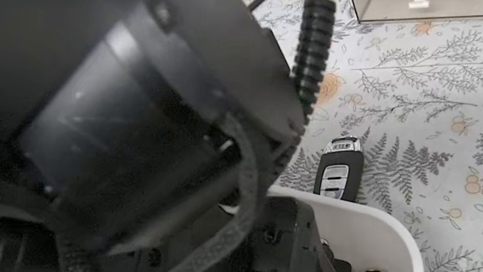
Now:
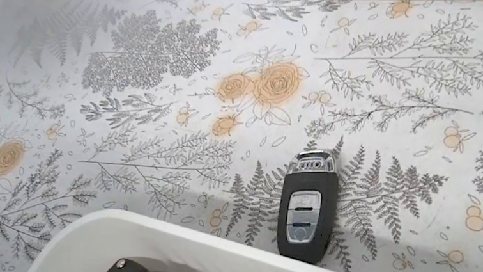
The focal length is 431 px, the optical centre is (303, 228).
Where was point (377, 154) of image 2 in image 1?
[396, 139]
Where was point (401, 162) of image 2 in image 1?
[416, 144]
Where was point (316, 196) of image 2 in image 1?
[345, 169]
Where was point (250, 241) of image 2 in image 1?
hidden
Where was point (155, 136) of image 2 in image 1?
hidden
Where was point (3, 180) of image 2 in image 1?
hidden
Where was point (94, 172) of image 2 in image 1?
hidden
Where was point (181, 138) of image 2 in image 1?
hidden
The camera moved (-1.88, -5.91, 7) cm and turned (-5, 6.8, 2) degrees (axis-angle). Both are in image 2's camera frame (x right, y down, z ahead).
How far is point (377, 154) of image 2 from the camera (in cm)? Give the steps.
In image 1: (396, 139)
Lens distortion: small, but non-square pixels can throw off triangulation
Depth: about 30.9 cm
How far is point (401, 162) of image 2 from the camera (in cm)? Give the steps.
In image 1: (416, 144)
Lens distortion: small, but non-square pixels can throw off triangulation
Depth: about 30.1 cm
